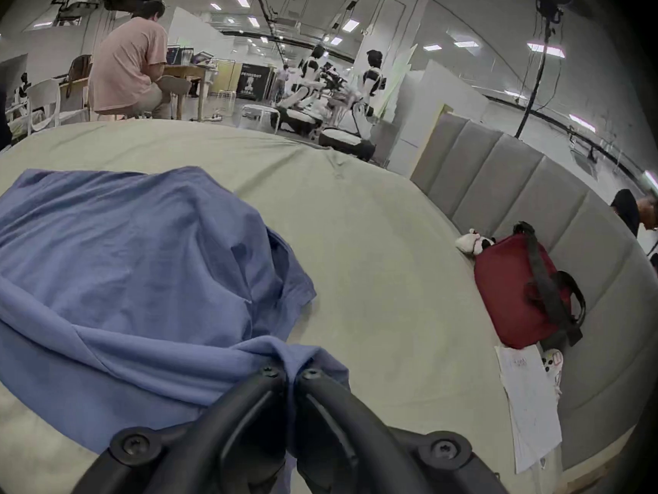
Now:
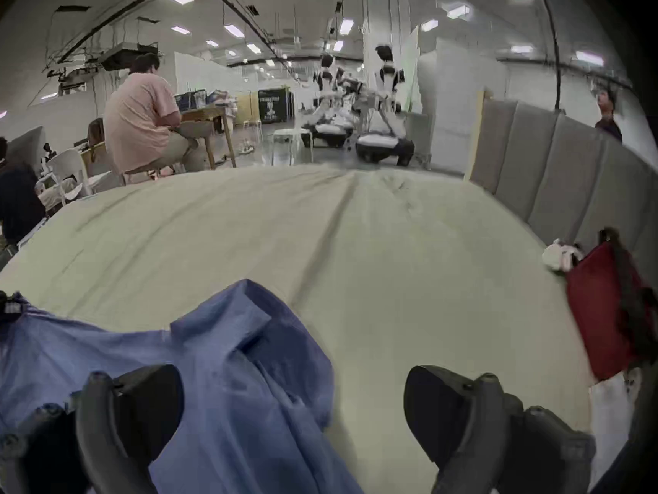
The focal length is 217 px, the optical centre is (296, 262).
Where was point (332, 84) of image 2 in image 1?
[316, 75]
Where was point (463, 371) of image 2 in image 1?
[354, 276]
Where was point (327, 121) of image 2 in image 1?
[299, 108]
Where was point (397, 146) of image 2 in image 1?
[358, 145]
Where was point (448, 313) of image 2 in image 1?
[348, 240]
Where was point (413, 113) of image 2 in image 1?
[384, 121]
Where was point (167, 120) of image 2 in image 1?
[152, 69]
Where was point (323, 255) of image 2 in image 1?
[255, 185]
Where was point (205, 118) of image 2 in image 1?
[185, 76]
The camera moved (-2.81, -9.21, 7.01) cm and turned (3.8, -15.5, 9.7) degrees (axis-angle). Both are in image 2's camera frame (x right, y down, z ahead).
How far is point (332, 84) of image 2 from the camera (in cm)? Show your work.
Same point in image 1: (316, 75)
Lens distortion: too large to triangulate
Estimated depth ~ 239.1 cm
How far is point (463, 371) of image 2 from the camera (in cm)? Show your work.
Same point in image 1: (354, 276)
Lens distortion: too large to triangulate
Estimated depth ~ 15.5 cm
